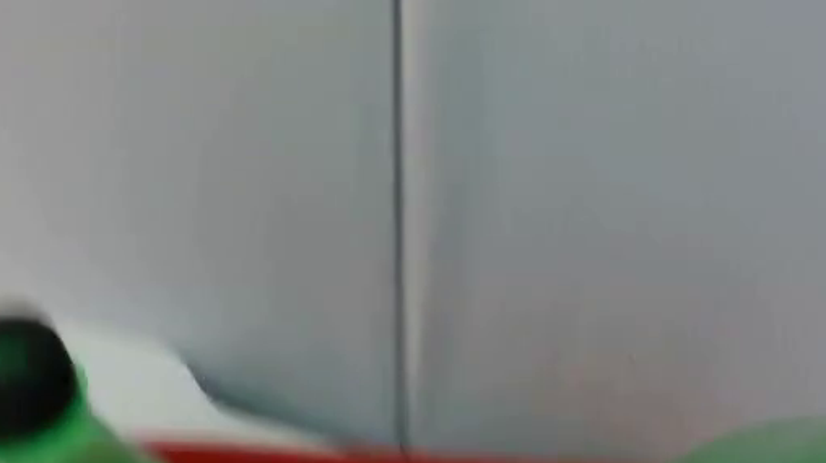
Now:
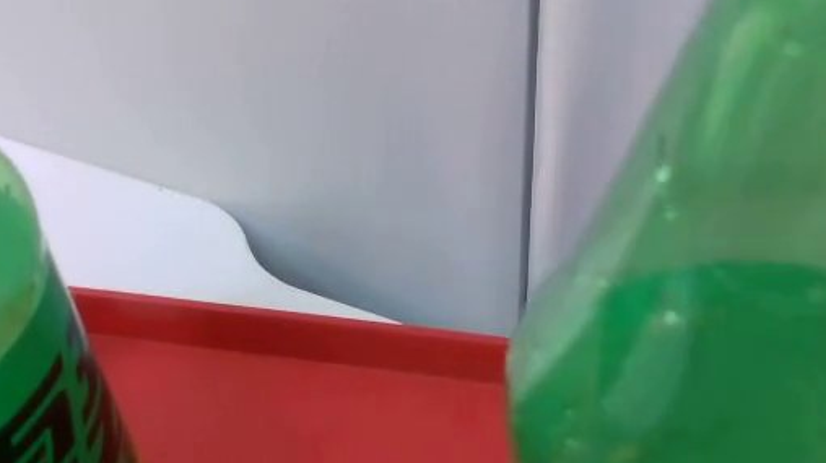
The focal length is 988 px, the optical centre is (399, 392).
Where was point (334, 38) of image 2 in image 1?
[263, 253]
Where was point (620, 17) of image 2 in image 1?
[454, 262]
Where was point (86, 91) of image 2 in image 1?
[60, 267]
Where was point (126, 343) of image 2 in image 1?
out of view
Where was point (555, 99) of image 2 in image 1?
[417, 300]
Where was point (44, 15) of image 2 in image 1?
[29, 218]
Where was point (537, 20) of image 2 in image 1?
[403, 257]
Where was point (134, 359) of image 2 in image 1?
out of view
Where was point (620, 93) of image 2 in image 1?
[457, 300]
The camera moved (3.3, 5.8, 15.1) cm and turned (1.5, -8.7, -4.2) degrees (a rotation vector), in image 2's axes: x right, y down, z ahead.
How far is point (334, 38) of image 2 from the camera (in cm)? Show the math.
In image 1: (263, 253)
Lens distortion: small
Corrected for the turn = (263, 253) rotated by (-1.5, 8.7, 4.2) degrees = (423, 276)
Shift in y = 276 − 38 = 238 px
Pixels from centre = 276 − 392 = -116 px
Depth = (focal length × move down − pixels from centre × move ahead) ÷ shift = (988 × 5.8 − (-116) × 15.1) ÷ 238 = (5730.4 − (-1751.6)) ÷ 238 = 7482 ÷ 238 = 31.4 cm
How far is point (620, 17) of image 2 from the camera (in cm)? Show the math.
In image 1: (454, 262)
Lens distortion: small
Corrected for the turn = (454, 262) rotated by (-1.5, 8.7, 4.2) degrees = (615, 296)
Shift in y = 296 − 17 = 279 px
Pixels from centre = 296 − 392 = -96 px
Depth = (focal length × move down − pixels from centre × move ahead) ÷ shift = (988 × 5.8 − (-96) × 15.1) ÷ 279 = (5730.4 − (-1449.6)) ÷ 279 = 7180 ÷ 279 = 25.7 cm
